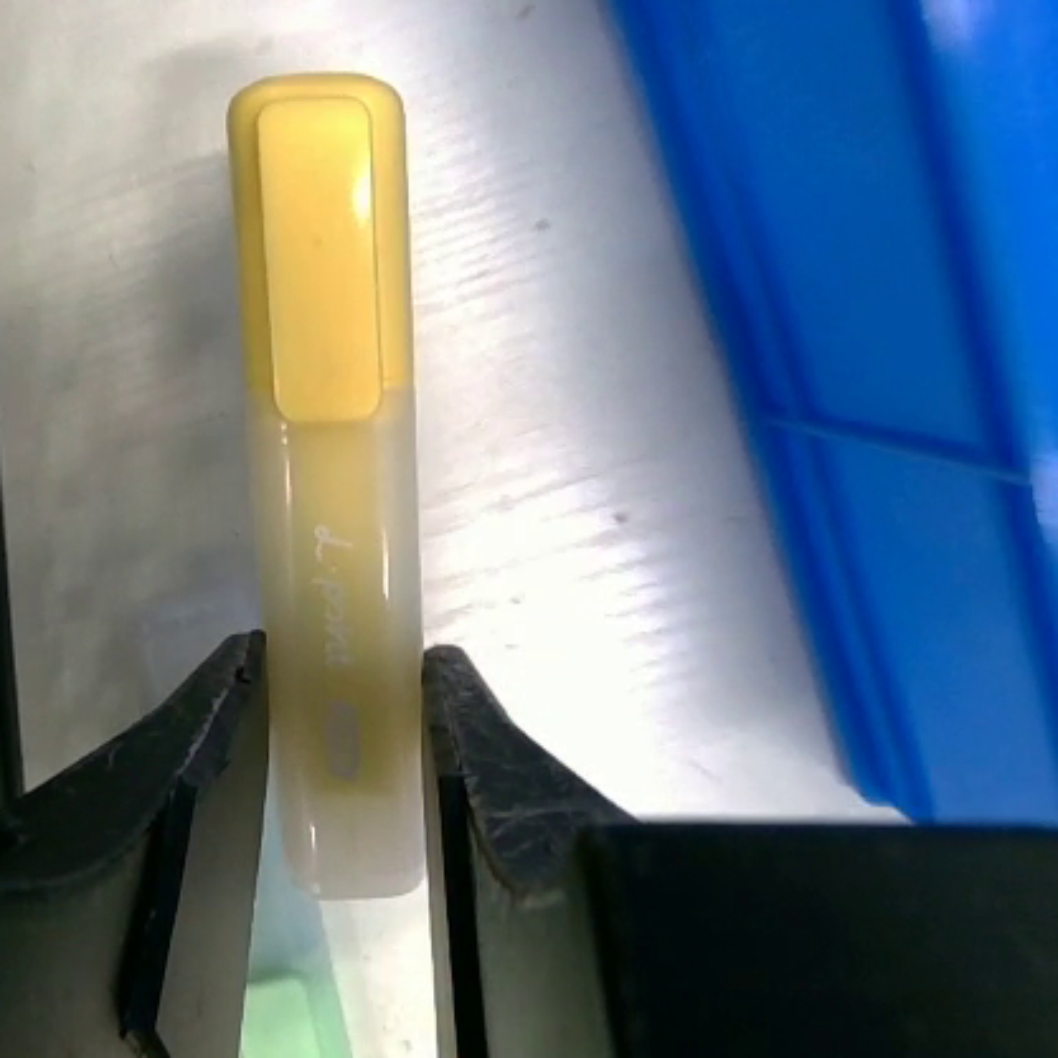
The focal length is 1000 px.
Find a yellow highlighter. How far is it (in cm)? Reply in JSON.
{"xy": [315, 138], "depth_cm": 11.9}
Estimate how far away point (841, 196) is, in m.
0.12
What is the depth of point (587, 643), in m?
0.19
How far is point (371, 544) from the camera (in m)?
0.14
